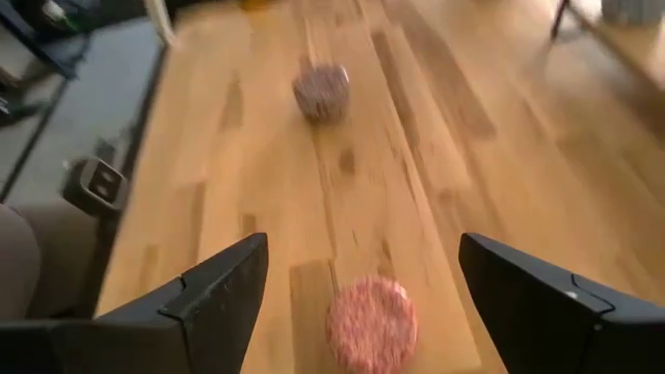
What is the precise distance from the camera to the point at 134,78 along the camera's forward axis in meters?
0.52

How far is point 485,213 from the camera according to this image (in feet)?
0.96

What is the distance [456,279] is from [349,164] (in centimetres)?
15.2

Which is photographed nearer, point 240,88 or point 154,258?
point 154,258

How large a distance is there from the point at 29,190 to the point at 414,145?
0.50m

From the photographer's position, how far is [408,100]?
0.39 metres

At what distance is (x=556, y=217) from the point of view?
278 mm

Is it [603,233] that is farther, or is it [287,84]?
[287,84]

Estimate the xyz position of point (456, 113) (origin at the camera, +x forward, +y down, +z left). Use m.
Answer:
(0.361, -0.080, -0.126)

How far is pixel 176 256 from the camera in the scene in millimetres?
325

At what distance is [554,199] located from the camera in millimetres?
287

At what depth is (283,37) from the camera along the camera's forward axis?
19.84 inches

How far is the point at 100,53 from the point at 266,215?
1.681 feet

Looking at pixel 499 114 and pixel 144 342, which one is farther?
pixel 499 114

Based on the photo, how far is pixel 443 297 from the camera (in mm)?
261

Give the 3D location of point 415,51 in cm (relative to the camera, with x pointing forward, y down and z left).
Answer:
(43.1, -17.5, -9.7)

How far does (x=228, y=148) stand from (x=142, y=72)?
26.0cm

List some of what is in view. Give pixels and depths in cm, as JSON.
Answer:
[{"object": "pink holder", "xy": [371, 324], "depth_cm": 22.0}]
